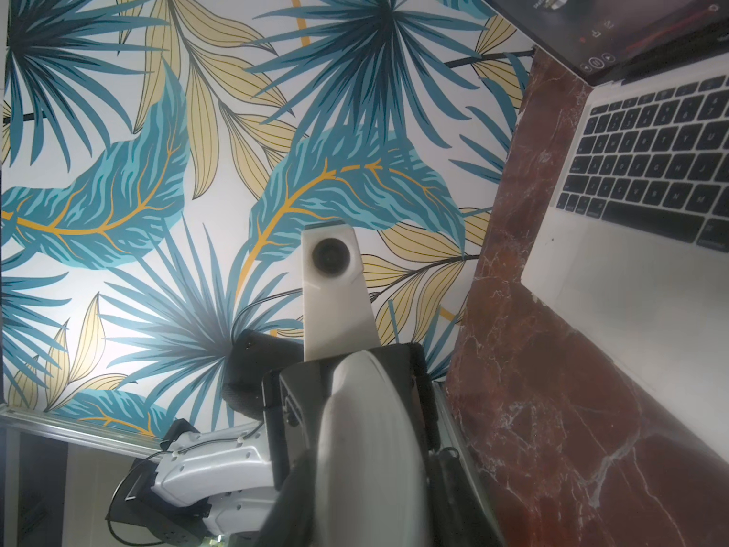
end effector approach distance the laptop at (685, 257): 13.8 cm
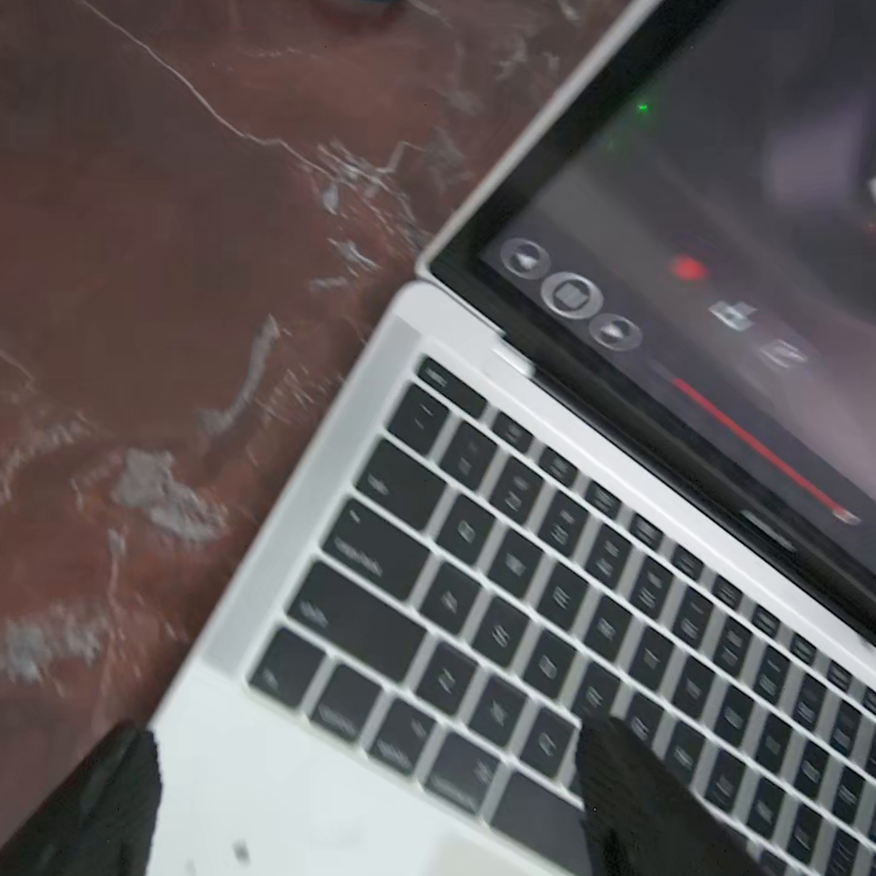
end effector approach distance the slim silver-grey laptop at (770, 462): 9.7 cm
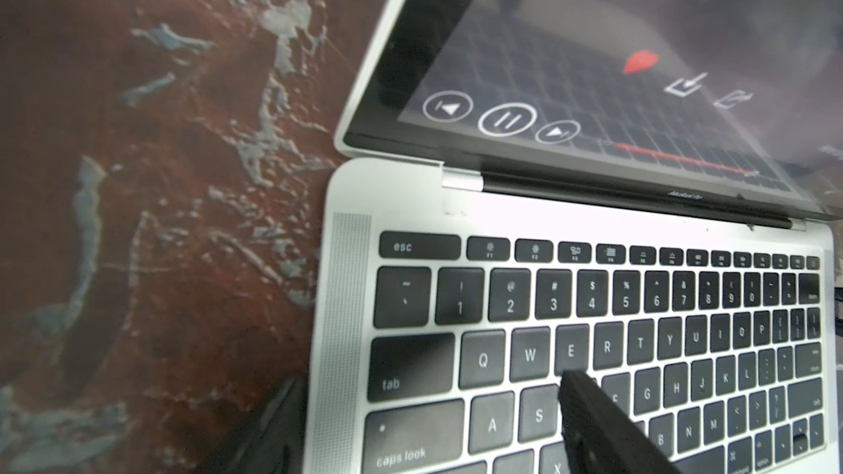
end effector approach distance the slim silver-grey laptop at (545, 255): 3.9 cm
